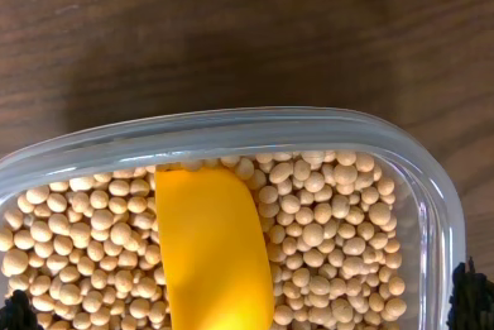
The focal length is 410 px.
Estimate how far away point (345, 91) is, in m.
0.181
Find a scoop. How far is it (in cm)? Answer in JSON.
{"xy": [211, 234], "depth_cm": 13.0}
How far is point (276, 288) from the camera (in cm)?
14.9
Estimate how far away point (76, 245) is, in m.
0.138
